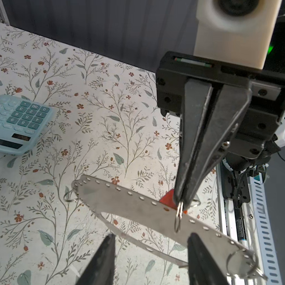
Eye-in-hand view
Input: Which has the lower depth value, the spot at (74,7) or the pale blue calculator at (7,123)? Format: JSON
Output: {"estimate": "pale blue calculator at (7,123)"}
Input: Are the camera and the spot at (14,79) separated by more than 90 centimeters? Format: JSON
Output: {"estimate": false}
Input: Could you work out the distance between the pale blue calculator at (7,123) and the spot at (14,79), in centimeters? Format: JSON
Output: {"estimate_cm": 14.9}
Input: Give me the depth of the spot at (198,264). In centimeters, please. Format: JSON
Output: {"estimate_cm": 7.5}
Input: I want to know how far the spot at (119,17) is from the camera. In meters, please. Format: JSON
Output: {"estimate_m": 0.554}
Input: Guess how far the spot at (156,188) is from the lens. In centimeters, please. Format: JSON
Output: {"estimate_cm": 43.2}
